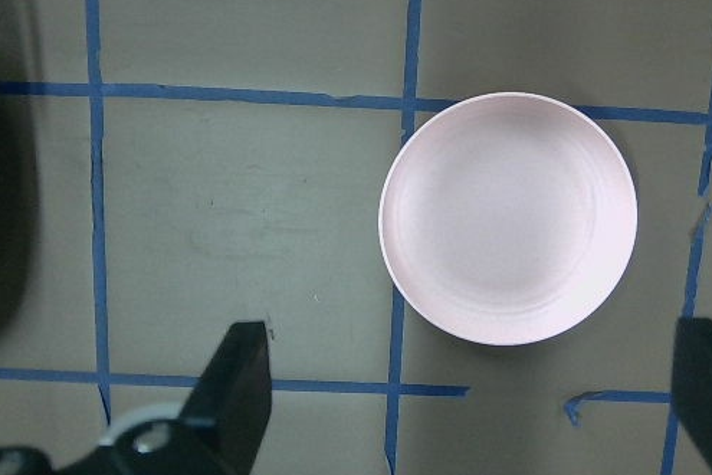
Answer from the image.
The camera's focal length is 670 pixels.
How far are you from the bowl at pixel 507,210? Measure from the fingertips. I need it in m. 0.378
